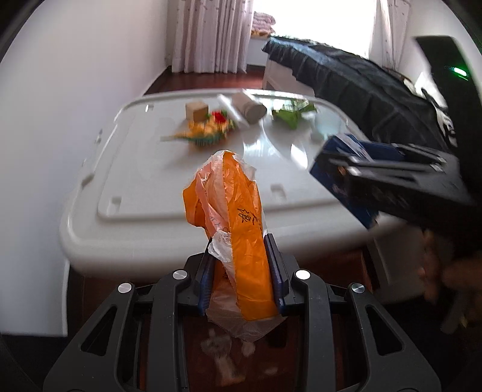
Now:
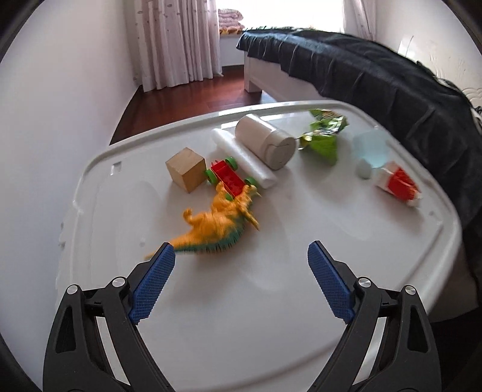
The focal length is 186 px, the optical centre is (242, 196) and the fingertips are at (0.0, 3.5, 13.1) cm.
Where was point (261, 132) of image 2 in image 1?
[245, 99]
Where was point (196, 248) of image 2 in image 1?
[190, 139]
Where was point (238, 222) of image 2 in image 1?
[216, 135]
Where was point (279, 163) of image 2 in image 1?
[253, 119]
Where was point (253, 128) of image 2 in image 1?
[242, 97]
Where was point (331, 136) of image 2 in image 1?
[293, 111]
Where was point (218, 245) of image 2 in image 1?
[202, 140]
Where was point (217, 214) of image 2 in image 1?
[206, 128]
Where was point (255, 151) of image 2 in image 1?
[240, 109]
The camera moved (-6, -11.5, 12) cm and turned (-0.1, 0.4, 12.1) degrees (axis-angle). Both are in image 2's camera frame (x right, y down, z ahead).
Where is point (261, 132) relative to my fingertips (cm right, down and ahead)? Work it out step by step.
Match in image 1: (245, 99)
Lens distortion: too large to triangulate
Depth by eye ~ 22.3 cm
Right of the camera ~ 2.4 cm
Down from the camera ~ -7.9 cm
From the fingertips = (right, down, depth) - fingertips = (2.4, -7.9, 22.3) - (0.0, 3.5, 13.1) = (2.4, -11.4, 9.2) cm
Between the fingers? no
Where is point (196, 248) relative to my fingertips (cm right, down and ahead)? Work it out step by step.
Match in image 1: (190, 139)
Lens distortion: too large to triangulate
Depth by eye ~ 15.3 cm
Right of the camera ~ -3.9 cm
Down from the camera ~ 4.5 cm
From the fingertips = (right, down, depth) - fingertips = (-3.9, 4.5, 15.3) - (0.0, 3.5, 13.1) = (-3.9, 1.0, 2.2) cm
Between the fingers? no
